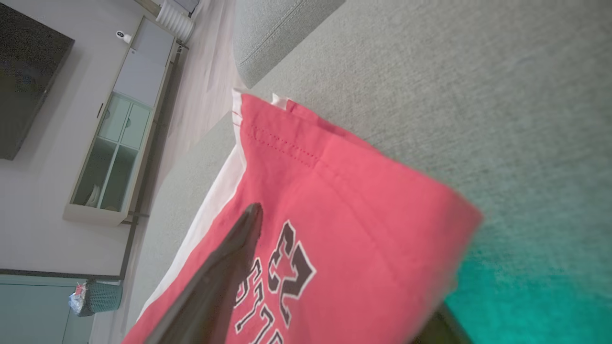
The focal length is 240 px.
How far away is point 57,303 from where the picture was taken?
1.644 m

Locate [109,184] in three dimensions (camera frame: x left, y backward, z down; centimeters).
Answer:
(149.8, -175.3, -4.9)

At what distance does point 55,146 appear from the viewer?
1755 mm

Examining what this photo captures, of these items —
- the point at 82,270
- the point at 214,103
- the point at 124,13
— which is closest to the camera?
the point at 214,103

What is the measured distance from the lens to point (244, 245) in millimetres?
82

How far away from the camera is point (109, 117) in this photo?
1805 millimetres

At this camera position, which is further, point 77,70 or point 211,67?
point 77,70

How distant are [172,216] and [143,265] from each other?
0.108 metres

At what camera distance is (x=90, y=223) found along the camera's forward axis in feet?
5.850

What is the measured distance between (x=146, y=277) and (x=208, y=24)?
2.647 metres

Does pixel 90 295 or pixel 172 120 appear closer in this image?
pixel 90 295

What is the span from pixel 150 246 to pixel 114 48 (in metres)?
3.042

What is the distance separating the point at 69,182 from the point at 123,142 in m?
0.508

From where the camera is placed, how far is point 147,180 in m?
2.139

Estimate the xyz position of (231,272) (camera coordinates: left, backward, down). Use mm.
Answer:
(23, -73, 25)

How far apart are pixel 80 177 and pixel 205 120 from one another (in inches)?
40.98

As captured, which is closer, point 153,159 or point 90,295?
point 90,295

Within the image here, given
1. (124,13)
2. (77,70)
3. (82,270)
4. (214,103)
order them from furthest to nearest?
(124,13) > (77,70) > (82,270) > (214,103)

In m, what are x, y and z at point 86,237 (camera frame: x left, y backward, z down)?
(1.682, -1.747, 0.358)

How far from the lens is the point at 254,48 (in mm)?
375

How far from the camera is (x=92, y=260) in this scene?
5.706ft

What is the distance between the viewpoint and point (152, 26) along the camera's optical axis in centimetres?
229.8

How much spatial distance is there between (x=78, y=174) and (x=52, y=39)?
130.9cm
